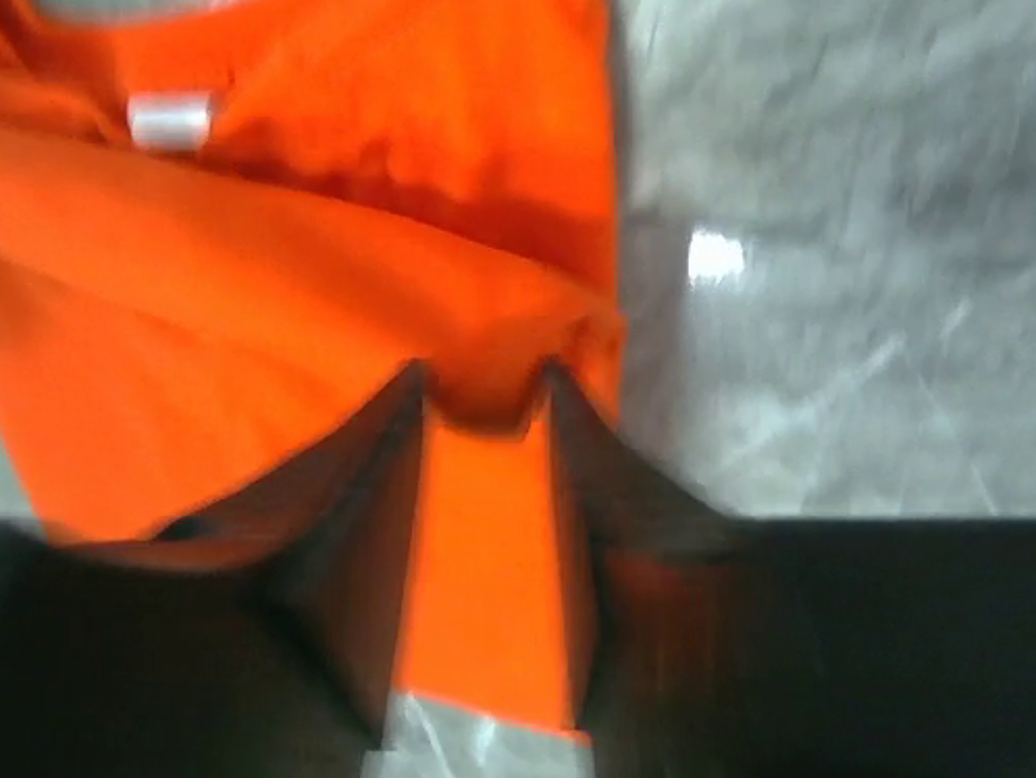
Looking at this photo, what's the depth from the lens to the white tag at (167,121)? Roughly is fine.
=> 21 cm
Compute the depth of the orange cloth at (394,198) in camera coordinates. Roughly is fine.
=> 20 cm
